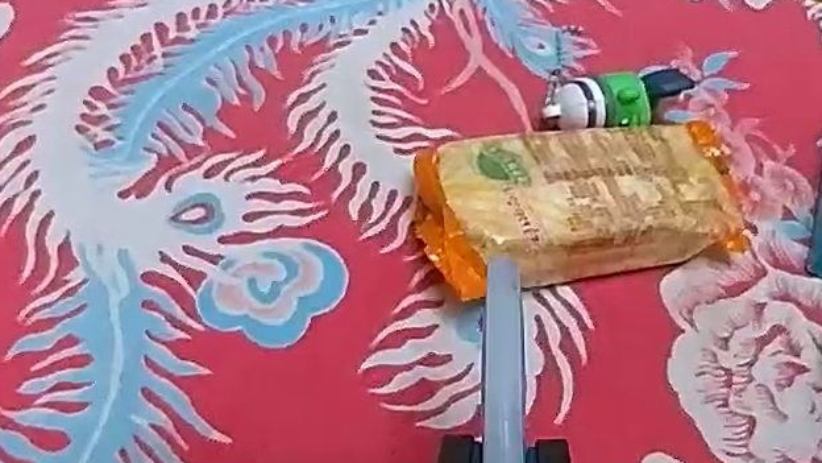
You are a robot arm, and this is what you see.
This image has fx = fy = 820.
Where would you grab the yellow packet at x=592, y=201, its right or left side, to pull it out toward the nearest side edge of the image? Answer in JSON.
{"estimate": "right"}
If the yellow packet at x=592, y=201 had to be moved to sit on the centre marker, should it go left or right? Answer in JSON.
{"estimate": "left"}
